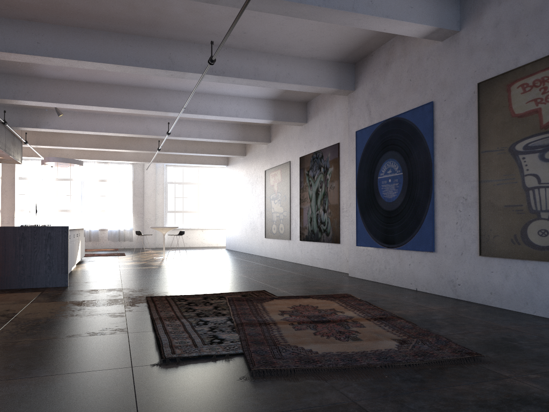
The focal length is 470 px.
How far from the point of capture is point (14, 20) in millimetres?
6890

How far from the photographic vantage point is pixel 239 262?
12459 millimetres

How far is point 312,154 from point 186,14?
5.13 metres

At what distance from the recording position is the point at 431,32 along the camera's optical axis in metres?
6.18

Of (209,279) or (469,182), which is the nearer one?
(469,182)

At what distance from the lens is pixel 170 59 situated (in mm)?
7667

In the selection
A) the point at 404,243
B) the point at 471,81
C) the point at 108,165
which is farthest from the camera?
the point at 108,165

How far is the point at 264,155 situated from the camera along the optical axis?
14971 mm

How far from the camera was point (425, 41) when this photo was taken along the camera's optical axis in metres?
6.83

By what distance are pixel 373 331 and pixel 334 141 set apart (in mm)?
6563

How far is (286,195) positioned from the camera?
42.6 ft

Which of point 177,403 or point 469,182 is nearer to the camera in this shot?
point 177,403

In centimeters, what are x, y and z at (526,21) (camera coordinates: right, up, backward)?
(251, 211, -516)

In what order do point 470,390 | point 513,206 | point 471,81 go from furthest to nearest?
point 471,81 → point 513,206 → point 470,390

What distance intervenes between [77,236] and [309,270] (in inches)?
216

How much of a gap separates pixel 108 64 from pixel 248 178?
9.47m

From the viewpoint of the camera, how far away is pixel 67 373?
10.1 ft

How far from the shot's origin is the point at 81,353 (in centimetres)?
356

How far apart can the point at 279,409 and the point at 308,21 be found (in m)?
5.97

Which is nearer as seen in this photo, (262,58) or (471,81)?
(471,81)

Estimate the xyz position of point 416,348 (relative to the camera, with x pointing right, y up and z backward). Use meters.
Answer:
(0.92, -1.00, -3.59)

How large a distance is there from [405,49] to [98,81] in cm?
631

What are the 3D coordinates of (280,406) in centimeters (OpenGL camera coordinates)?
(-7, -100, -251)
